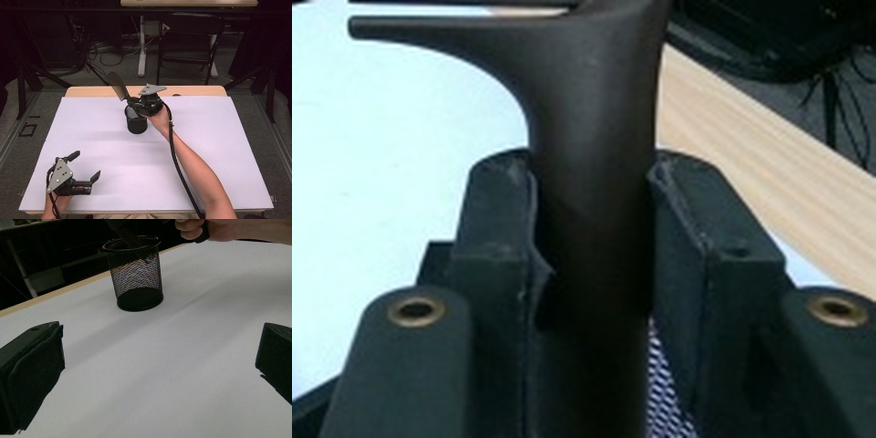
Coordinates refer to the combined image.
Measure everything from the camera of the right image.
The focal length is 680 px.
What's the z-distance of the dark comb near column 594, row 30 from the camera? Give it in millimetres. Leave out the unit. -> 75
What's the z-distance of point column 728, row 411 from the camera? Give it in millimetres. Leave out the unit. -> 77
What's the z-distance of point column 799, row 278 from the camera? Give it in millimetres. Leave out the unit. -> 282
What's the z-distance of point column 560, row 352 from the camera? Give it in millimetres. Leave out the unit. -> 90
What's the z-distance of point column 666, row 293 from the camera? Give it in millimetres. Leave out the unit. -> 85
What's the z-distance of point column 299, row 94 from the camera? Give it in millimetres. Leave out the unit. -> 339
